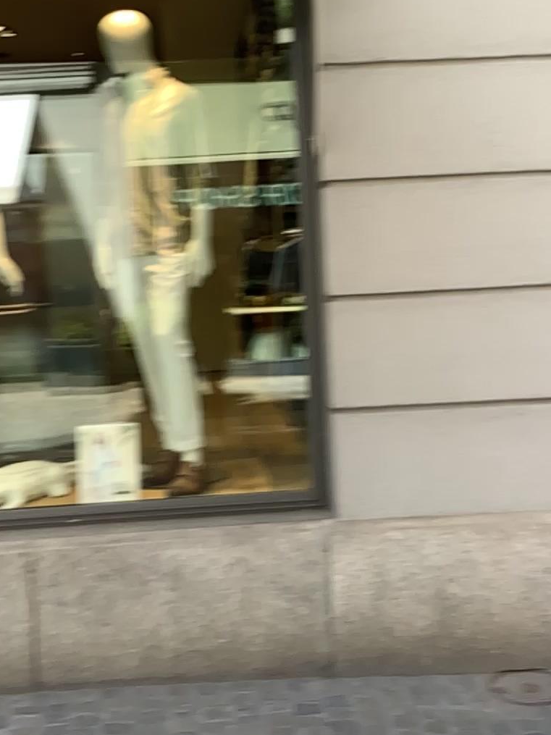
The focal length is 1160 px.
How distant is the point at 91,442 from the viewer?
178 inches

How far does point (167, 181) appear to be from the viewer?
4.53m

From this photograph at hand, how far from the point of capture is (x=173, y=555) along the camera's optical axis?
13.6 ft

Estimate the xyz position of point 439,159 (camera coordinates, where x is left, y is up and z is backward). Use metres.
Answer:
(-0.57, 0.73, -4.02)

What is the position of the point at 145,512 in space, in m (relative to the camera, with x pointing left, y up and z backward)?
(0.46, -0.51, -4.17)

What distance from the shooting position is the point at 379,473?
416 centimetres

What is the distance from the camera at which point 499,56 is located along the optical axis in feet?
13.1

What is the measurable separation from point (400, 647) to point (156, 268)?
1685 mm

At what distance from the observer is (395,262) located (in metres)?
4.06

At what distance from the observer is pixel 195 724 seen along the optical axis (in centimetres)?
380

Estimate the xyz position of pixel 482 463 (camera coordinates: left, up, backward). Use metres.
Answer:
(-0.74, -0.34, -4.16)

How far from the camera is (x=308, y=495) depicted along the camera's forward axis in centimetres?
422

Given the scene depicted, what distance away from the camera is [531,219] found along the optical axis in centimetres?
406
